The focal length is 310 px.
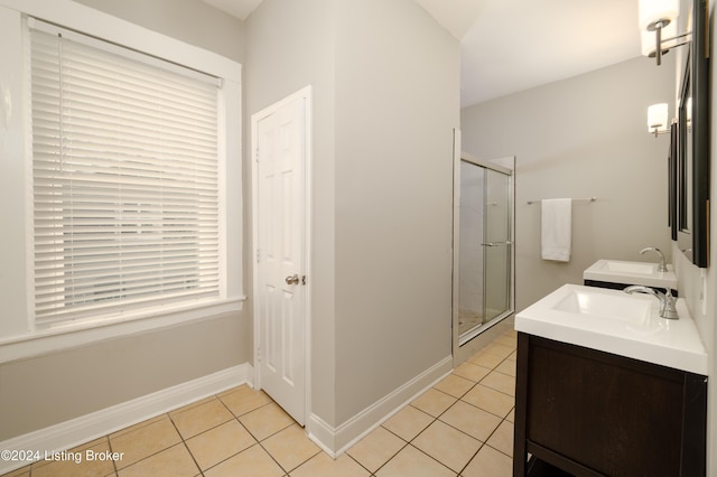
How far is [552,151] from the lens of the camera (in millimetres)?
3328

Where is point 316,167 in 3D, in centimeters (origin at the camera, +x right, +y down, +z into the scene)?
(-23, -39, 171)

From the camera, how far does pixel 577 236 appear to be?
10.5 feet

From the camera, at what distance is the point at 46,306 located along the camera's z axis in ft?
5.43

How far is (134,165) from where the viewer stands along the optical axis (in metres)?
1.91

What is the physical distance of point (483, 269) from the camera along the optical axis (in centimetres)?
331

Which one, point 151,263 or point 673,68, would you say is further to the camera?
point 673,68

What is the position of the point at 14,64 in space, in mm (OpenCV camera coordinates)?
(-1705, -862, 1526)

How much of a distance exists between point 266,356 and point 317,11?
2.17m

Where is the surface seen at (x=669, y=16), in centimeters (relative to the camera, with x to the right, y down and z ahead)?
(117, -84, 116)

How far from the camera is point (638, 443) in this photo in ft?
3.41

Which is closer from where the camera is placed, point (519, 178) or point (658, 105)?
point (658, 105)

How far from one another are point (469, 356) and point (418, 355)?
2.86 ft

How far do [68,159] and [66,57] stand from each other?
0.56 metres

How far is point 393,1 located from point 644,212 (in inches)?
112

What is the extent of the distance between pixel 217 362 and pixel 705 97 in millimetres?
2785

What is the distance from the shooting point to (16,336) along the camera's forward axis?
5.10ft

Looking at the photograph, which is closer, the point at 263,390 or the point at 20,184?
the point at 20,184

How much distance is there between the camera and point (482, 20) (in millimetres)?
2348

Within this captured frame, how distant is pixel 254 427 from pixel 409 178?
1.84 metres

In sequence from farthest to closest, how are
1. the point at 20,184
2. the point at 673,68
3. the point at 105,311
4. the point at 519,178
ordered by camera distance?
the point at 519,178, the point at 673,68, the point at 105,311, the point at 20,184

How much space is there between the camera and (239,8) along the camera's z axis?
218cm

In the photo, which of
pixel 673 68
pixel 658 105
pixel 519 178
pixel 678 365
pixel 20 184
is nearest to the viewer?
pixel 678 365
